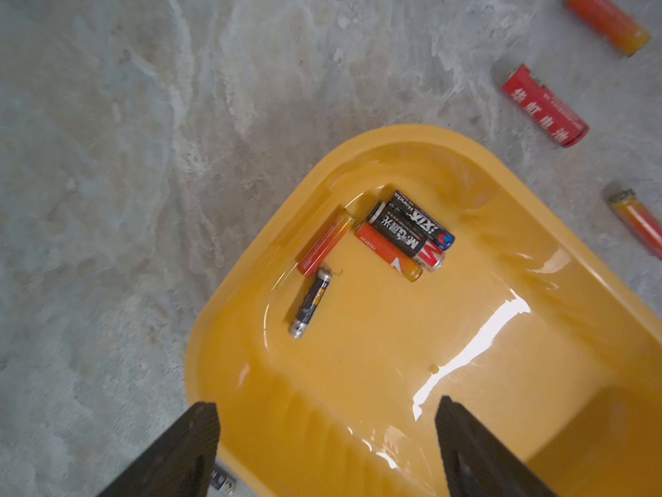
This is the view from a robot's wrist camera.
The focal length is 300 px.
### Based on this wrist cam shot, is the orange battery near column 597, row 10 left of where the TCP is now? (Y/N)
N

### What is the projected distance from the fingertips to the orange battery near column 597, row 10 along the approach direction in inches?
Something like 4.4 inches.

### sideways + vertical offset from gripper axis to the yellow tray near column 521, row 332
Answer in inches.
To center the yellow tray near column 521, row 332 on the tool axis, the gripper moves 4.4 inches to the right and 1.4 inches down.

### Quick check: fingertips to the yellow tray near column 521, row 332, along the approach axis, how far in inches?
Close to 2.8 inches.

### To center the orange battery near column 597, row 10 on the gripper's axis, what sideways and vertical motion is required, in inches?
The in-plane displacement from the gripper axis to the orange battery near column 597, row 10 amounts to 5.1 inches to the right and 4.6 inches up.

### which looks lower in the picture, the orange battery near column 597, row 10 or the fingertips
In the picture, the fingertips appear lower than the orange battery near column 597, row 10.

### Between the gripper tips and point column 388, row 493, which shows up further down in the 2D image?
Point column 388, row 493 is further down in the 2D image.

